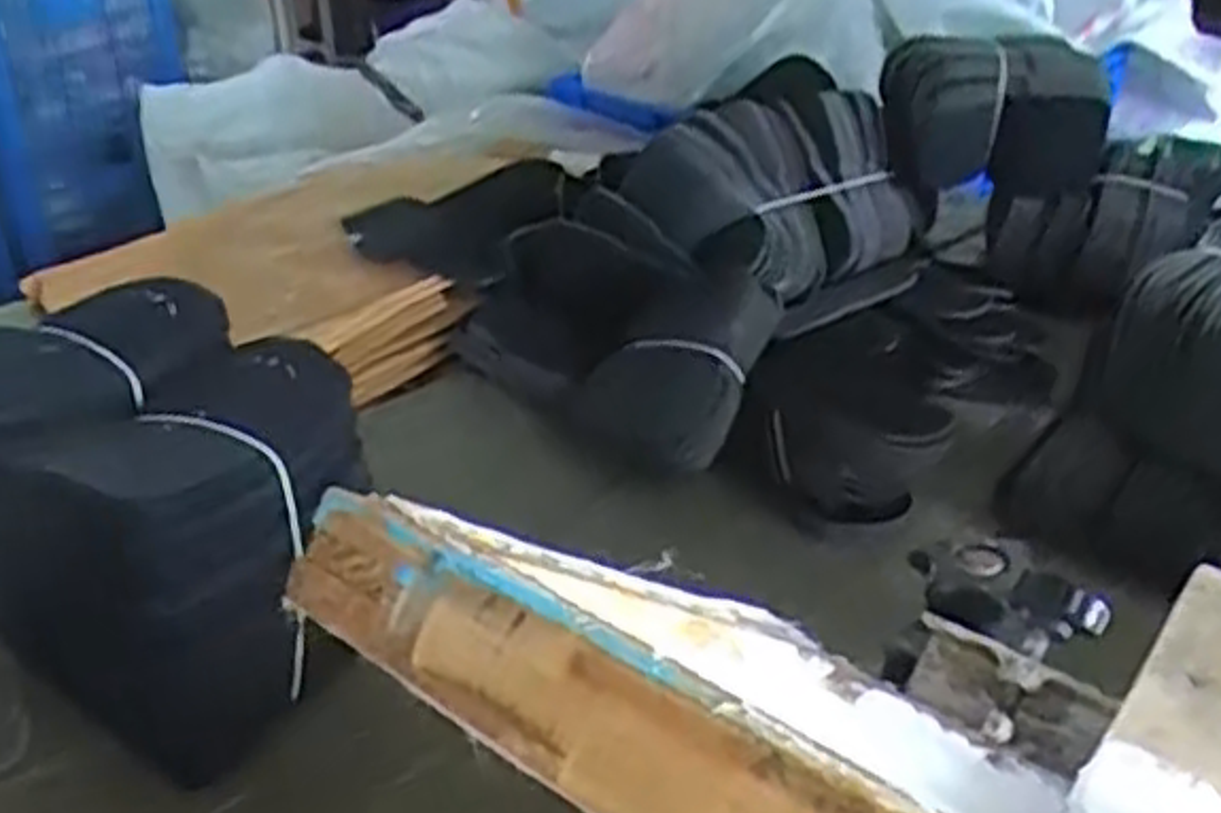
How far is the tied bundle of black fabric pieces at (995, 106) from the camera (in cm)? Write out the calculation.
Endpoints: (881, 115), (1110, 115)
Actual span: about 18.7 cm
Span in pixels = 1110 - 881 = 229 px
Focal length: about 1250 px
Depth = focal length * actual span / span in pixels = 1250 * 18.7 / 229 = 102.1 cm
